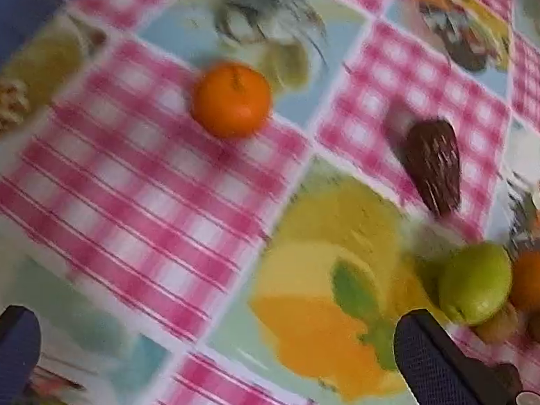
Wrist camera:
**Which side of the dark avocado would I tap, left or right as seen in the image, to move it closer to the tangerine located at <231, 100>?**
right

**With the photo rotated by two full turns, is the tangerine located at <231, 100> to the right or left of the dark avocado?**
left

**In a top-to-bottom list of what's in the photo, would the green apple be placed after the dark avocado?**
yes

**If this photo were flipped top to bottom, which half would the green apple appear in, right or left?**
right

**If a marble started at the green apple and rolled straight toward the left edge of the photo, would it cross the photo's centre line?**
yes

